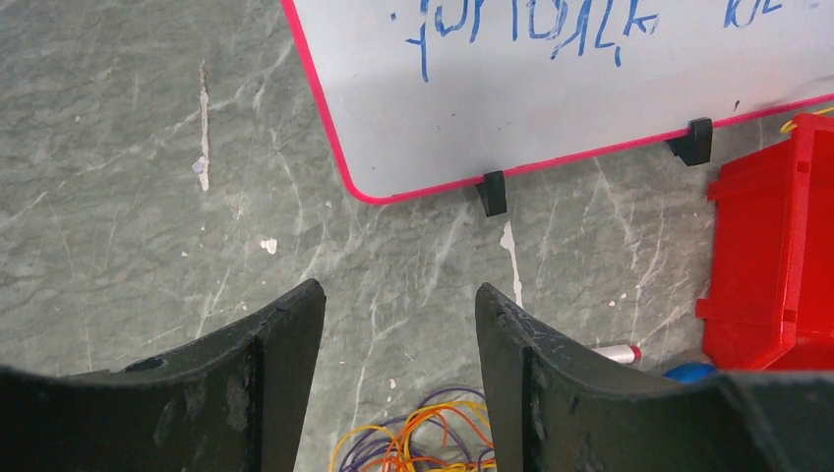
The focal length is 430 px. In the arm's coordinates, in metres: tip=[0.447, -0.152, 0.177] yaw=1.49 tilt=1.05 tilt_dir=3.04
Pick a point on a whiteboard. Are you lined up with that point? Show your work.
Whiteboard: at (467, 88)
Where the gripper would land if lowered straight down: (400, 299)
Gap right in the image: about 0.037 m
Gap up in the image: about 0.120 m
Image right, in the arm's axes = (cos(yaw), sin(yaw)) = (cos(1.49), sin(1.49)) = (0.081, 0.997)
Image up, in the arm's axes = (-sin(yaw), cos(yaw)) = (-0.997, 0.081)
Move = gap right * image right + gap up * image up = 0.037 * (0.081, 0.997) + 0.120 * (-0.997, 0.081) = (-0.117, 0.047) m
Goal = tip + move = (0.447, -0.152) + (-0.117, 0.047) = (0.330, -0.105) m
Length of the move = sqrt((-0.117)^2 + 0.047^2) = 0.126 m
Lined up (within 0.02 m)? 0.126 >= 0.02, so no
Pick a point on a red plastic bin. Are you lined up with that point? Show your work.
Red plastic bin: at (765, 312)
Where the gripper would land if lowered straight down: (400, 299)
Gap right in the image: about 0.218 m
Gap up in the image: about -0.008 m
Image right, in the arm's axes = (cos(yaw), sin(yaw)) = (cos(1.49), sin(1.49)) = (0.081, 0.997)
Image up, in the arm's axes = (-sin(yaw), cos(yaw)) = (-0.997, 0.081)
Move = gap right * image right + gap up * image up = 0.218 * (0.081, 0.997) + (-0.008) * (-0.997, 0.081) = (0.026, 0.217) m
Goal = tip + move = (0.447, -0.152) + (0.026, 0.217) = (0.473, 0.065) m
Length of the move = sqrt(0.026^2 + 0.217^2) = 0.219 m
Lined up (within 0.02 m)? 0.219 >= 0.02, so no
